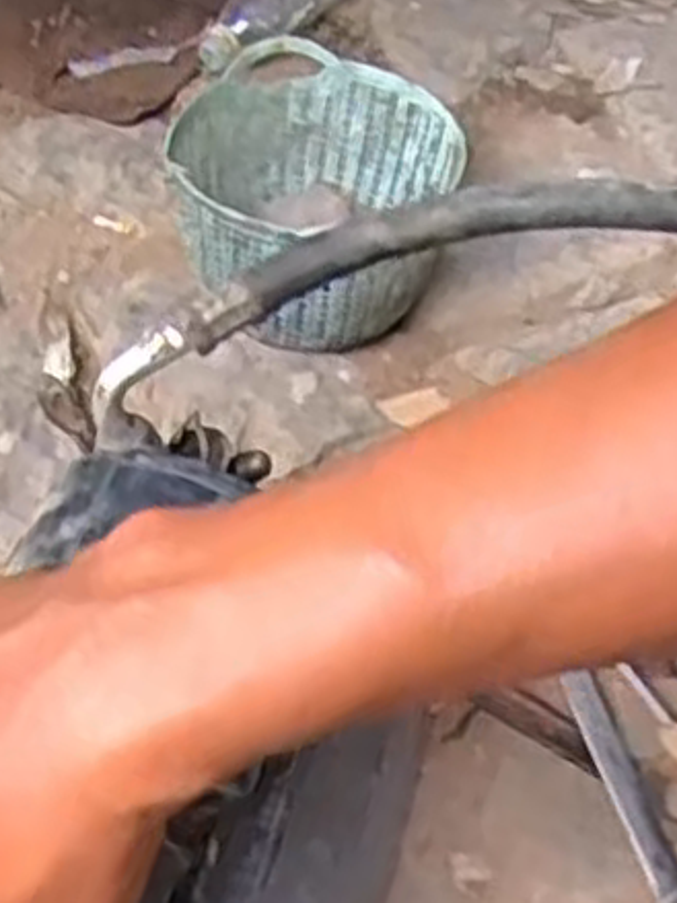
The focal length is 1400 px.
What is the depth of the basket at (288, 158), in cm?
94.1
